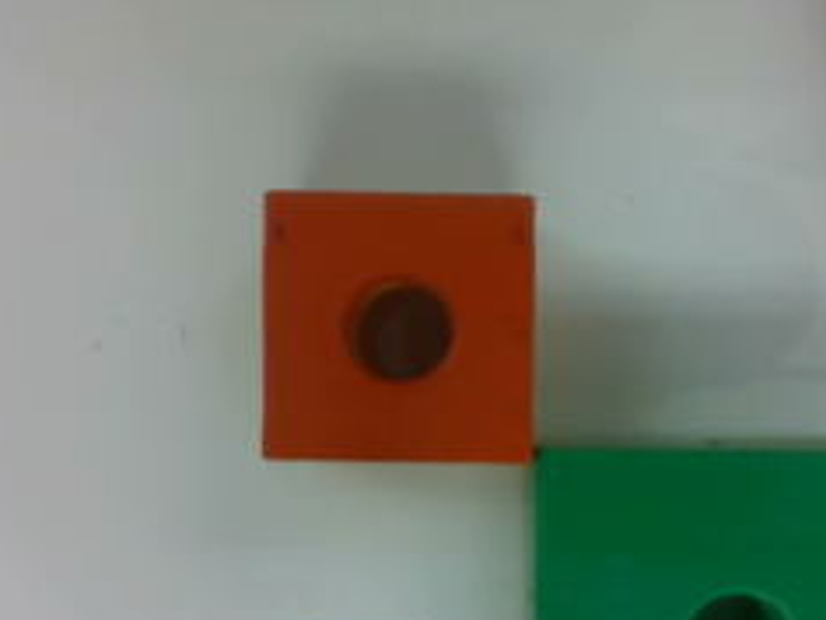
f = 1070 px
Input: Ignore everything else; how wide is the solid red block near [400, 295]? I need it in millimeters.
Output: 37
